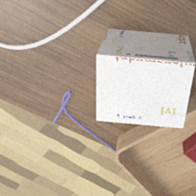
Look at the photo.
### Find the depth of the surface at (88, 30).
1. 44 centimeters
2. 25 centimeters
1.

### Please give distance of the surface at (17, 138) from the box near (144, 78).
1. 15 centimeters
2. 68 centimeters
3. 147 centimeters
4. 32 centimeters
4.

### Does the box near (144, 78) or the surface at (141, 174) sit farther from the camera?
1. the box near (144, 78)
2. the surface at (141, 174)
2.

